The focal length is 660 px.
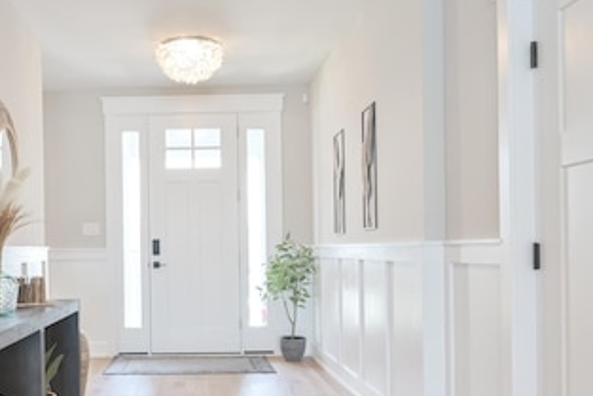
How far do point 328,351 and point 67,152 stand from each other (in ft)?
9.48

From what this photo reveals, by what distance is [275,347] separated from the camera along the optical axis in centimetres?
593

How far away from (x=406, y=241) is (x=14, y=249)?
85.6 inches

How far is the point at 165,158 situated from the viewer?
19.3ft

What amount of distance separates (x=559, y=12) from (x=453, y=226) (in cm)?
98

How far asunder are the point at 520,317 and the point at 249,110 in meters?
3.96

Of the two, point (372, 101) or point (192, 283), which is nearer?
point (372, 101)

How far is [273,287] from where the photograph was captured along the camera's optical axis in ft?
18.4

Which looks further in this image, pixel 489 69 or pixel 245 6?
pixel 245 6

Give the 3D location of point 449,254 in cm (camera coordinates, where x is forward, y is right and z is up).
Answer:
(303, 65, -26)

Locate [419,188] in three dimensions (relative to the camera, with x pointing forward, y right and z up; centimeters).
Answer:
(317, 54, 4)

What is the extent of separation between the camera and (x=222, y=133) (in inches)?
235

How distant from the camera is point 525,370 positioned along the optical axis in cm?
243

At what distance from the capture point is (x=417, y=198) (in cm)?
319

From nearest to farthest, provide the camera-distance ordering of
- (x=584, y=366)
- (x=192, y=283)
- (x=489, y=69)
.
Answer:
(x=584, y=366) → (x=489, y=69) → (x=192, y=283)

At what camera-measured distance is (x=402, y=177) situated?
3.42 m

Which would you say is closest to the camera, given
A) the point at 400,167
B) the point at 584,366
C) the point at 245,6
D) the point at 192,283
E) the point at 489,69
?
the point at 584,366

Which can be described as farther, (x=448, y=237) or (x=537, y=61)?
(x=448, y=237)

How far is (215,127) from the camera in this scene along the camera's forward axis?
5970 mm

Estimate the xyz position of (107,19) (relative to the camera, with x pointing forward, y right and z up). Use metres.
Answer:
(4.09, -1.20, 1.12)

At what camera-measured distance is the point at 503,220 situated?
2.54 metres

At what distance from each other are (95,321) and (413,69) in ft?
12.3

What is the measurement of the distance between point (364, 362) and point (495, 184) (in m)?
1.85
